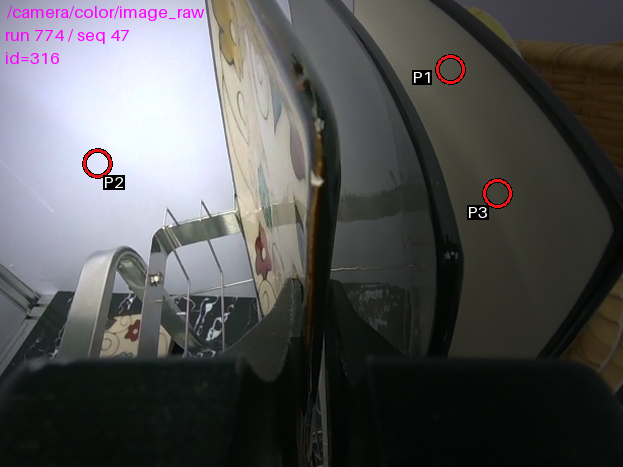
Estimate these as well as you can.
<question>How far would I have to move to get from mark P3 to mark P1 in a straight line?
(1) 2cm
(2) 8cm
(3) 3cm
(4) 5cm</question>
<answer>4</answer>
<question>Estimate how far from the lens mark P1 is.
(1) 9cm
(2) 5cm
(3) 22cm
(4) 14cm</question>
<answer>4</answer>
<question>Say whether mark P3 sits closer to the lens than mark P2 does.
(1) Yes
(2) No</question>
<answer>1</answer>
